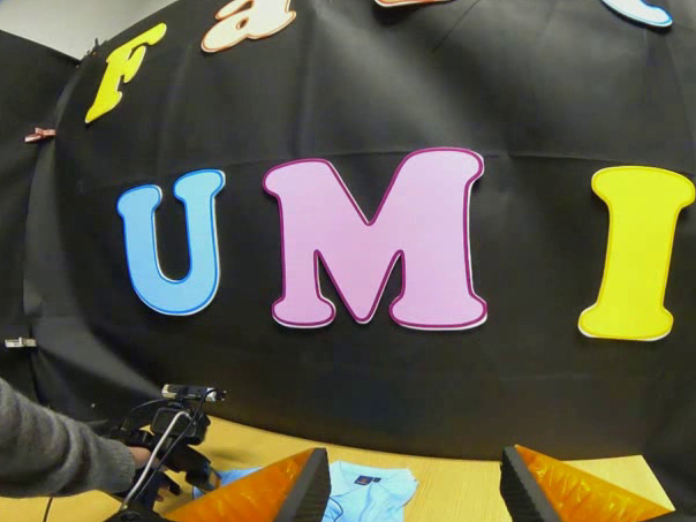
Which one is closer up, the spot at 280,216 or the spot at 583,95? The spot at 583,95 is nearer.
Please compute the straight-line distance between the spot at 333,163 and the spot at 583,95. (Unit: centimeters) Roughly 41.8 centimeters.
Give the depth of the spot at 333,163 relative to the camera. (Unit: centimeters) 57.9 centimeters, roughly.
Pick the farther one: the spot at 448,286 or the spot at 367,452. The spot at 367,452 is further away.
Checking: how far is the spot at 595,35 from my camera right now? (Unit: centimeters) Roughly 40.0 centimeters from the viewpoint.
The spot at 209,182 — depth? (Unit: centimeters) 65.4 centimeters or so.
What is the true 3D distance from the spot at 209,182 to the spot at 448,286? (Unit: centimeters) approx 48.2 centimeters
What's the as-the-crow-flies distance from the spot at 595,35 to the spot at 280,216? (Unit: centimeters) I get 65.2 centimeters.
